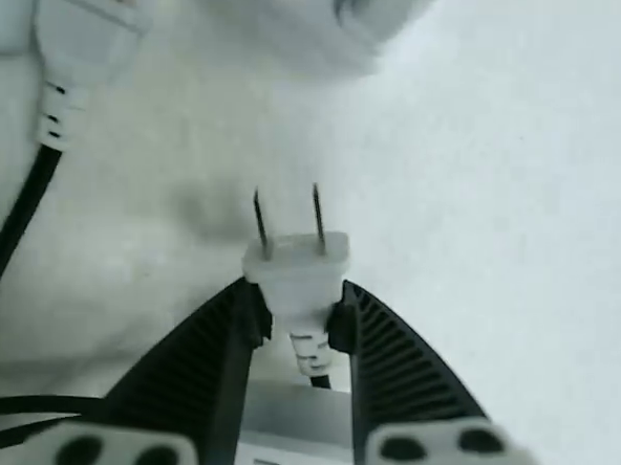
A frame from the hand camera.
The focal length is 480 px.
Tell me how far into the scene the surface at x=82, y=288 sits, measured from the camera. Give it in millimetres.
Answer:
Estimated at 142 millimetres.
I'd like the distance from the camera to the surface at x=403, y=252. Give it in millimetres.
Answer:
Approximately 150 millimetres.
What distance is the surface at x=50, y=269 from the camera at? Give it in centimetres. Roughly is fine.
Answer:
I'd say 14 centimetres.
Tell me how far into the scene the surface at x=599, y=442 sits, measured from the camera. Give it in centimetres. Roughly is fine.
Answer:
The camera is 17 centimetres from the surface at x=599, y=442.
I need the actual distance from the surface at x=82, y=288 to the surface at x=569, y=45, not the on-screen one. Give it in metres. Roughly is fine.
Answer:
Somewhere around 0.16 metres.
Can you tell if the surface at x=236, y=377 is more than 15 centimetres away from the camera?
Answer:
No.
